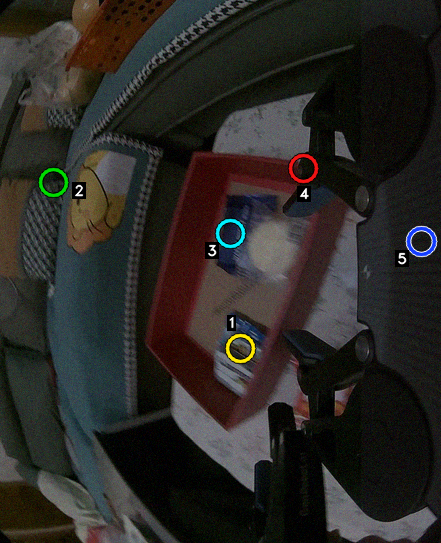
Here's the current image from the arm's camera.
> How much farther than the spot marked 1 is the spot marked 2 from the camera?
About 380mm
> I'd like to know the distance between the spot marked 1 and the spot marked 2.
About 832mm
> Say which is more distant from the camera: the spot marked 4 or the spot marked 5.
The spot marked 4
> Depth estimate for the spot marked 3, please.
About 321mm
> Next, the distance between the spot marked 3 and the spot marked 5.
About 289mm
